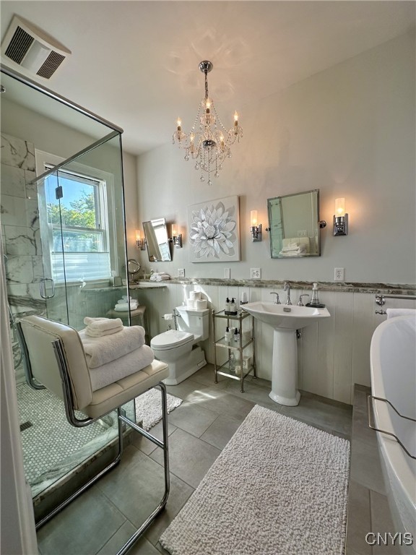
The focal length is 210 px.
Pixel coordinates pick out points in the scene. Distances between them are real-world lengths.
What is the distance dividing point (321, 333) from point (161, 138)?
2819 mm

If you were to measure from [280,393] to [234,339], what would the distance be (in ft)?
2.10

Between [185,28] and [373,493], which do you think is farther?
[185,28]

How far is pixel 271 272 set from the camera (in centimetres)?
211

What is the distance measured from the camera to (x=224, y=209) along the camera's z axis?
230cm

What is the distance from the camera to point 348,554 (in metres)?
0.85

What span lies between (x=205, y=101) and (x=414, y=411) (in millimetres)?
2490

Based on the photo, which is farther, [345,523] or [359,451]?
[359,451]

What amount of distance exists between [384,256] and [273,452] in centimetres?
160

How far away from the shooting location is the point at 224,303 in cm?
241

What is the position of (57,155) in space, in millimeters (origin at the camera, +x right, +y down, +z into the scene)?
(-1505, -1216, 2137)

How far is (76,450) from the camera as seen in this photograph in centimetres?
134

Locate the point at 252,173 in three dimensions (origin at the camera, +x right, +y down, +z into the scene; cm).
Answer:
(45, -105, 214)

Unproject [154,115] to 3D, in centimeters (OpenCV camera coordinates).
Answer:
(-55, -169, 223)

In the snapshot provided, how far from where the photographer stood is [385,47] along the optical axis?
5.05 ft

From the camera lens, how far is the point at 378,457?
122cm

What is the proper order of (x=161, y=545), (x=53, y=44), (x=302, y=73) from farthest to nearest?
(x=302, y=73) → (x=53, y=44) → (x=161, y=545)

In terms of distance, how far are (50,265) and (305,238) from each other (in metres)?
2.36

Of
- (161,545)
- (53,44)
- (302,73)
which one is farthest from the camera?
(302,73)

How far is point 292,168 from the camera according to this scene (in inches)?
76.0

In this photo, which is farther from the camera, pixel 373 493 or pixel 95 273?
pixel 95 273

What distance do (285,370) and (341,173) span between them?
1.70 m

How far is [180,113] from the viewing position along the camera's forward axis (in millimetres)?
2219
